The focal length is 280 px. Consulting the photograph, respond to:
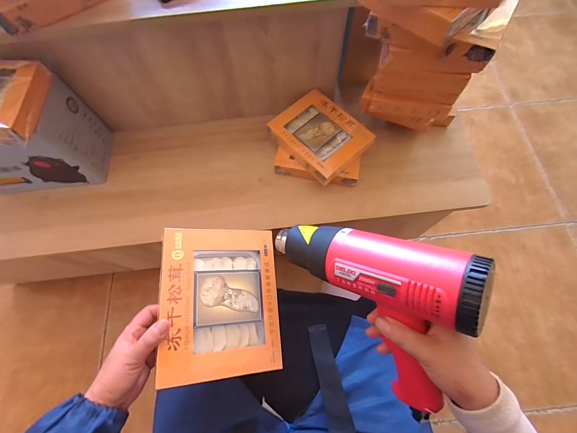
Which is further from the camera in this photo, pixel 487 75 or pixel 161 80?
pixel 487 75

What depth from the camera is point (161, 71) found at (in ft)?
1.994

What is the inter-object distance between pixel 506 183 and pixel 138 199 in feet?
4.253

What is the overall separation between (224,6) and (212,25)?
0.042 metres

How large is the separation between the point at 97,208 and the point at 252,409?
0.569 m

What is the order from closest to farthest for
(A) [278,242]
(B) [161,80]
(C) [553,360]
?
(A) [278,242] → (B) [161,80] → (C) [553,360]

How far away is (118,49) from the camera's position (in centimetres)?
54.7

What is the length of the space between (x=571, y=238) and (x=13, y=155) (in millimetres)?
1676

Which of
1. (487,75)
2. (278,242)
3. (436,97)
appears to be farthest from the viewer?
(487,75)

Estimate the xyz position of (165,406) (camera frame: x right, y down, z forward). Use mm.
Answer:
(-189, 292, 431)

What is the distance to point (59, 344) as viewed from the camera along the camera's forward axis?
0.968 m

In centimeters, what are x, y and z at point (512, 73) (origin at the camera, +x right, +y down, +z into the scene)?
(104.5, -66.8, 130.4)

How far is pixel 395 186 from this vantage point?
656 millimetres

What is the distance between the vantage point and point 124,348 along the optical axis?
337mm

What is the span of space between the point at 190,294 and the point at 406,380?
28.0cm

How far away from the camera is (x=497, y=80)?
1318 mm

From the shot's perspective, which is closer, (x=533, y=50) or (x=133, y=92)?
(x=133, y=92)

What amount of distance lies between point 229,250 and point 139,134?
499mm

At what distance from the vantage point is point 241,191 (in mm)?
673

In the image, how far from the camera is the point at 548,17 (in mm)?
1415

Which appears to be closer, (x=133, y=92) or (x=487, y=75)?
(x=133, y=92)

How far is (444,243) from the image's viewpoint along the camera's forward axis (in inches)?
41.37

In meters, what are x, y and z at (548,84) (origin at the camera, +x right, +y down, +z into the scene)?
(1.187, -0.601, 1.276)
